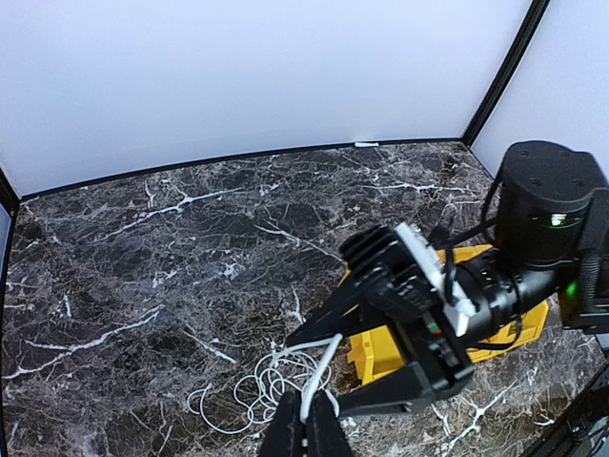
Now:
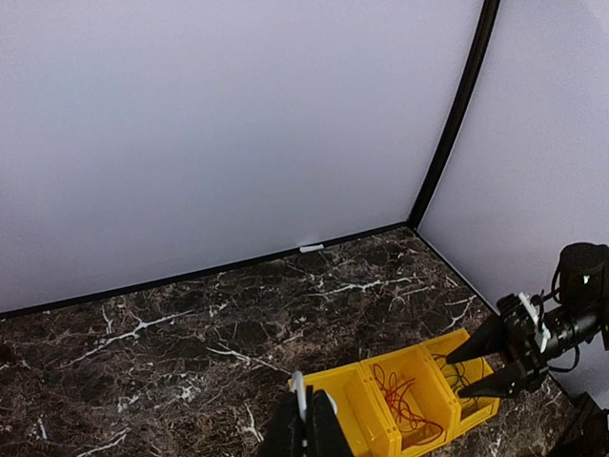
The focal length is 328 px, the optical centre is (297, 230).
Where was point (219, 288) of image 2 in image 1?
[272, 169]
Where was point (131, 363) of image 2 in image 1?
[171, 237]
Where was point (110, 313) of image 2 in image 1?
[153, 187]
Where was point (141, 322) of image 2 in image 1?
[186, 197]
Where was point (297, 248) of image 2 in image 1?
[353, 143]
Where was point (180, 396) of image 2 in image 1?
[222, 273]
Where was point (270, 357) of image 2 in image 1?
[321, 241]
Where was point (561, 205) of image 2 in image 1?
out of view
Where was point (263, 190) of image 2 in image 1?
[327, 73]
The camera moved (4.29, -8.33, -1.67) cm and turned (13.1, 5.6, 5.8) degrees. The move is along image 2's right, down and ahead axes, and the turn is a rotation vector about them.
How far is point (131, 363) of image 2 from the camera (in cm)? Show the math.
Match in image 1: (171, 237)
Lens distortion: too large to triangulate
Estimated depth ≈ 48.2 cm
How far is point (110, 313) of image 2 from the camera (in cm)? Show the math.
Match in image 1: (153, 187)
Lens distortion: too large to triangulate
Estimated depth ≈ 55.0 cm
